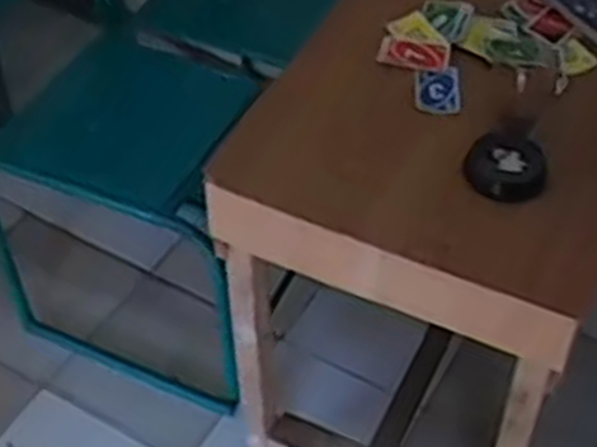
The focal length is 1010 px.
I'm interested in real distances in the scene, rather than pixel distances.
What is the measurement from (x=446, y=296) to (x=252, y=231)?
0.25 metres

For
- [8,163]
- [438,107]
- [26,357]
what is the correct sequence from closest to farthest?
[438,107], [8,163], [26,357]

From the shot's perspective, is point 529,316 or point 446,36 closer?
point 529,316

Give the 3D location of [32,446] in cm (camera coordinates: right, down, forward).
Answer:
(-43.3, 36.5, 171.5)

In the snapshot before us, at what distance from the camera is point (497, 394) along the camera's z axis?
1.65 meters

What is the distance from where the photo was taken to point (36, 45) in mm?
2217

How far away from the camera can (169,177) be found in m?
1.62

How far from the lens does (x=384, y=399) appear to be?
1.75 metres

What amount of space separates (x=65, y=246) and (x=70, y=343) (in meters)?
0.33

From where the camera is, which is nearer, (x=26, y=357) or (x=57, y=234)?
(x=26, y=357)

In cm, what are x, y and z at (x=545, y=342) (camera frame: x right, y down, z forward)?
(27.6, 13.3, 111.5)

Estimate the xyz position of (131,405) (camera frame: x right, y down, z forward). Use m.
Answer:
(-0.279, 0.307, 1.745)

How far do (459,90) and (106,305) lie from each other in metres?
0.90

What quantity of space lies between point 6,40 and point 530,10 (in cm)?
126.0

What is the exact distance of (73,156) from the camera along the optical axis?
1.61 metres

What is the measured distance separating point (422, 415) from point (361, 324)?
23.2 cm

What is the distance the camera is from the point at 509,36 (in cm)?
134.9

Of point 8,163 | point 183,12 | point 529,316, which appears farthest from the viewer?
point 183,12

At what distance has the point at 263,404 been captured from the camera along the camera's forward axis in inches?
58.67

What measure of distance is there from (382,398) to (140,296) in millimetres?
479

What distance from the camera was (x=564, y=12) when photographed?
138.6cm

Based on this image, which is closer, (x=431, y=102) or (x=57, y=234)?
(x=431, y=102)

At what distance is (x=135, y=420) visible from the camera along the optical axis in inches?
68.16
